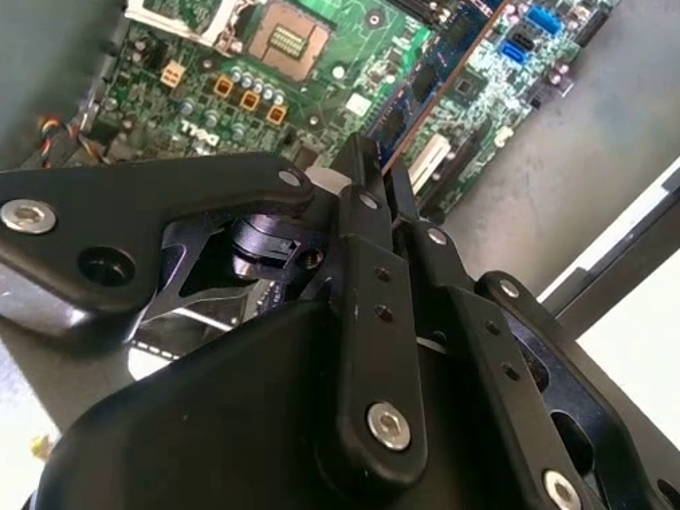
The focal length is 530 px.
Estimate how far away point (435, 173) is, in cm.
36.0
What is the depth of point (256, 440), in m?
0.061
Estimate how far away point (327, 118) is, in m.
0.349
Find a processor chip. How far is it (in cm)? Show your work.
Pixel: (289, 42)
Edge pixels: (260, 24), (316, 56)
Span in the image = √((316 - 260)² + (56 - 24)²) = 64 px
Physical span ≈ 3.8 cm
Depth = focal length · physical span / span in the image = 530 · 3.8 / 64 = 31.5 cm
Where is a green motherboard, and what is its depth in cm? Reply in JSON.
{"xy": [315, 54], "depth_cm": 32.4}
